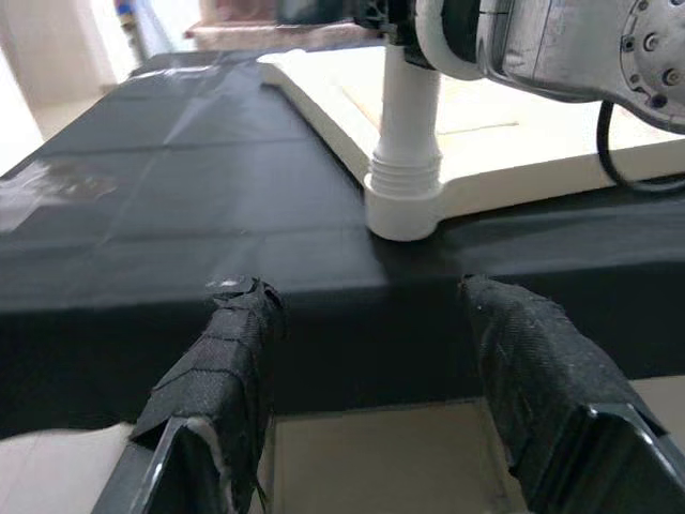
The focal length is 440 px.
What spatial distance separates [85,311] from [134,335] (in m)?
0.028

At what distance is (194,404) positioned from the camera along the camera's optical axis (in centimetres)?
6.3

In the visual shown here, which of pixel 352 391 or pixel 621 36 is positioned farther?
pixel 352 391

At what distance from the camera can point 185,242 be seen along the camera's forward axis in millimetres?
272

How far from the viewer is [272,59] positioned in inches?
23.43

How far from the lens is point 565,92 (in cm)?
15.9

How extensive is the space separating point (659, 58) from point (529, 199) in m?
0.153

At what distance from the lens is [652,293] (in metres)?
0.250

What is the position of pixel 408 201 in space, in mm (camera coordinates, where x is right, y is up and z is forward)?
(35, 31, 247)

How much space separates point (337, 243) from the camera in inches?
10.52

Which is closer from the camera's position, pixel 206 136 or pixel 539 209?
pixel 539 209

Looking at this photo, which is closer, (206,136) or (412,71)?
(412,71)

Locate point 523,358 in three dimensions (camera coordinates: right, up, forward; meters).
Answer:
(0.031, -0.017, 0.075)

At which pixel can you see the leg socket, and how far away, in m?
(404, 198), 0.247 m

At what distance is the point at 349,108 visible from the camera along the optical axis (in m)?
0.408

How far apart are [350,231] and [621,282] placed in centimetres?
16.0

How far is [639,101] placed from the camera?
0.149 m

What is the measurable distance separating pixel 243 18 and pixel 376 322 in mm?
1161
